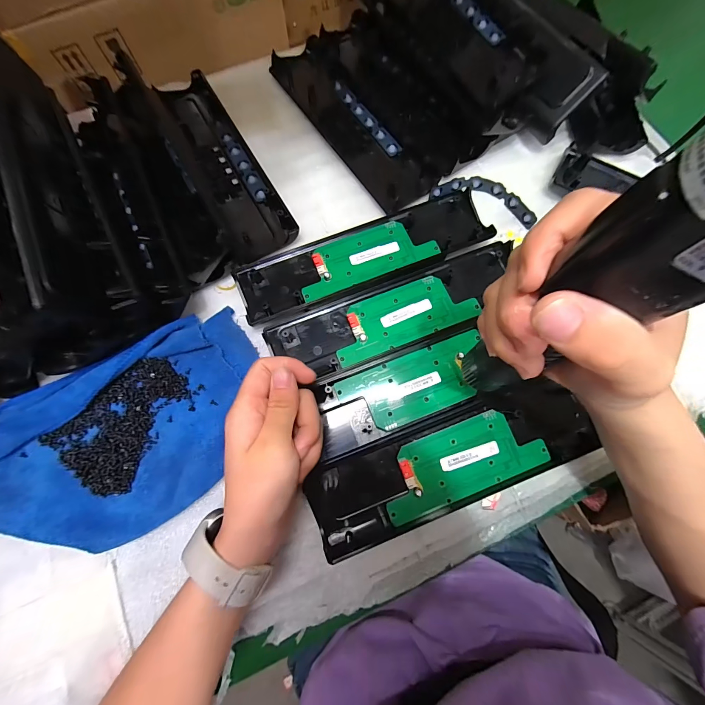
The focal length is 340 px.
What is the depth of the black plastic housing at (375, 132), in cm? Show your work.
Opposite edges: (310, 37), (432, 186)
Real span: about 21.6 cm
Span in the image = sqrt((432 - 310)^2 + (186 - 37)^2) = 193 px
Distance = focal length * real span / span in the image = 340 * 21.6 / 193 = 38.1 cm
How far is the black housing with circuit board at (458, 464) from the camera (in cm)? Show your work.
Opposite edges: (316, 519), (580, 407)
Real span: about 23.6 cm
Span in the image = sqrt((580 - 316)^2 + (519 - 407)^2) = 287 px
Distance = focal length * real span / span in the image = 340 * 23.6 / 287 = 28.0 cm
